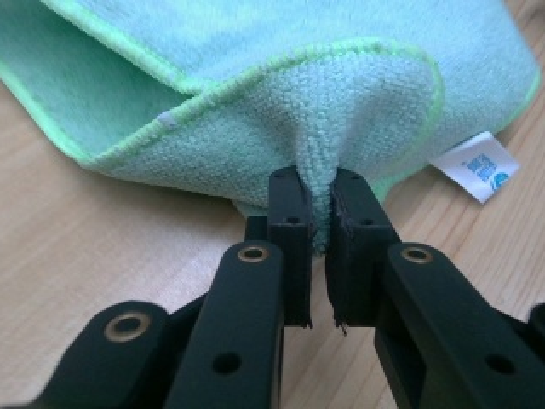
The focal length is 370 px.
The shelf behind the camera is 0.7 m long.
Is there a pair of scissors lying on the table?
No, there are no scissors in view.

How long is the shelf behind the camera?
The shelf is 0.7 m long.

Depth-wise, which is further back, the spot at pixel [212, 115] or the spot at pixel [19, 97]?
The spot at pixel [19, 97].

Is the spot at pixel [331, 319] more distant from the camera than 0.3 m? Yes or no?
No.

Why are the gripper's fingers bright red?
They're black, not red.

What's the z-distance of the white label at [476, 167] from the camera?
Around 0.146 m.

Of the two, the spot at pixel [220, 304] and the cloth at [338, 109], which is closest to the camera?
The spot at pixel [220, 304].

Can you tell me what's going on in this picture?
A black two-fingered gripper is pinching the edge of a folded, pale blue-green cloth on a light wooden surface.

